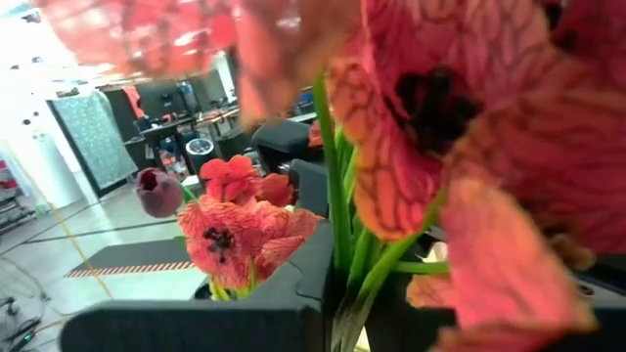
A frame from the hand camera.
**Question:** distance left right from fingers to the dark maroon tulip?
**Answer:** 0.130 m left.

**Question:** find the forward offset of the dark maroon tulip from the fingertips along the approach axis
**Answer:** 0.127 m.

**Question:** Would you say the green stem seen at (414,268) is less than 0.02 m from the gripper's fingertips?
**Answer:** No.

